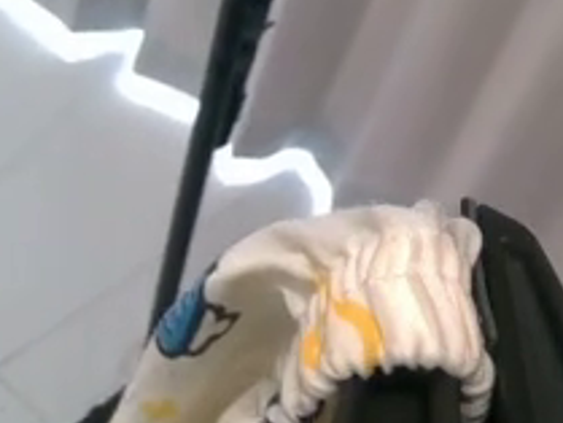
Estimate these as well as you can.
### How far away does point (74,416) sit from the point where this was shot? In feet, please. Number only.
3.6

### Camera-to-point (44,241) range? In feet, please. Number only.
4.1

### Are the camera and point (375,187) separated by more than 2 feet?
Yes.

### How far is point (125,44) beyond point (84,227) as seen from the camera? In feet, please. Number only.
0.8

